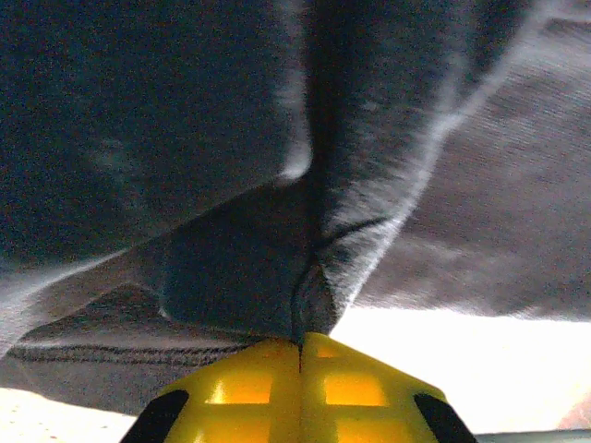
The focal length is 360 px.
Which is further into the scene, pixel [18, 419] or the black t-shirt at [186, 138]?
pixel [18, 419]
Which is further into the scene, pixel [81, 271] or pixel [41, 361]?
pixel [41, 361]
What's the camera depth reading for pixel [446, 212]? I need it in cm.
11.1
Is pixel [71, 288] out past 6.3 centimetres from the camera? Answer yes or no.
yes
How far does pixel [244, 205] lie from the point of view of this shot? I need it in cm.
9.4
